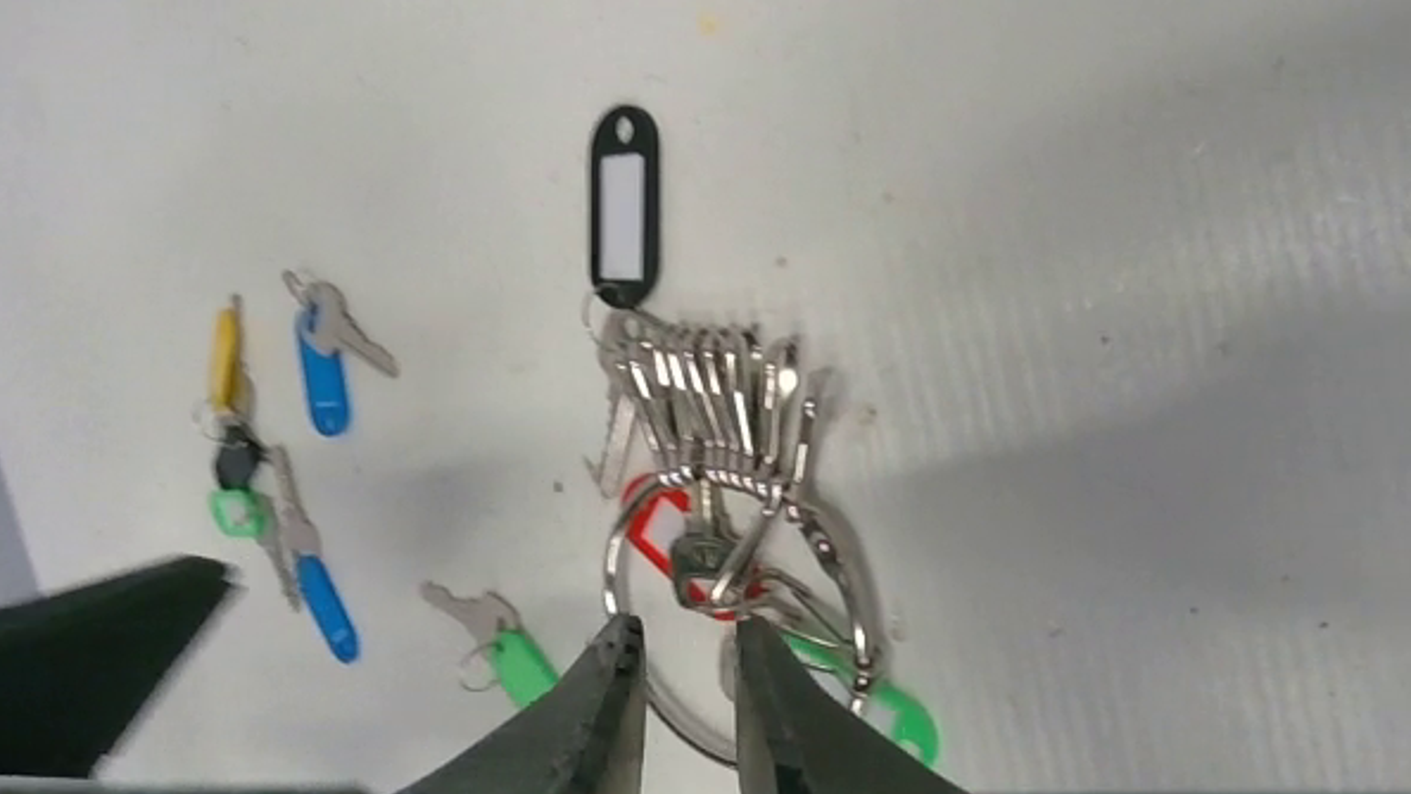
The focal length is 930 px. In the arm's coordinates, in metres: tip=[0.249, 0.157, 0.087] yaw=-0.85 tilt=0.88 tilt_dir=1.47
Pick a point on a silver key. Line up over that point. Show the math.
Silver key: at (333, 331)
Where the gripper would land: (906, 534)
Offset right in the image ≈ -0.223 m
Offset up in the image ≈ 0.034 m
Image right, in the arm's axes = (cos(yaw), sin(yaw)) = (cos(-0.85), sin(-0.85)) = (0.660, -0.751)
Image up, in the arm's axes = (-sin(yaw), cos(yaw)) = (0.751, 0.660)
Move = offset right · image right + offset up · image up = -0.223 · (0.660, -0.751) + 0.034 · (0.751, 0.660) = (-0.122, 0.190) m
Goal = tip + move = (0.249, 0.157) + (-0.122, 0.190) = (0.127, 0.347) m
Distance to move = √((-0.122)² + 0.190²) = 0.226 m
Already lined up (within 0.02 m)? 0.226 ≥ 0.02, so no
